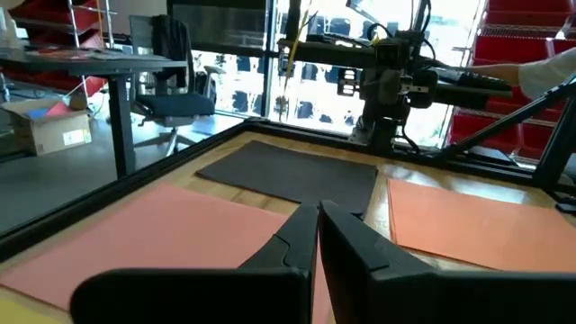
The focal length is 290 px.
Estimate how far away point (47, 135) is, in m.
2.30
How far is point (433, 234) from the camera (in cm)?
43.2
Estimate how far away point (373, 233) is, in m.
0.08
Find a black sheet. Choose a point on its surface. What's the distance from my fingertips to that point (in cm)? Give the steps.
Where the fingertips would meet: at (317, 215), depth: about 11.0 cm
Black sheet: at (289, 175), depth: about 56.5 cm
Forward = object depth - fingertip depth = 56.5 - 11.0 = 45.5 cm
Right of the fingertips: about -1.2 cm
Down from the fingertips: about 0.1 cm
Distance = sqrt(forward^2 + right^2 + down^2) = sqrt(45.5^2 + (-1.2)^2 + 0.1^2) = 45.5 cm
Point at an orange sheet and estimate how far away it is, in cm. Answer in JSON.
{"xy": [500, 235], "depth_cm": 44.9}
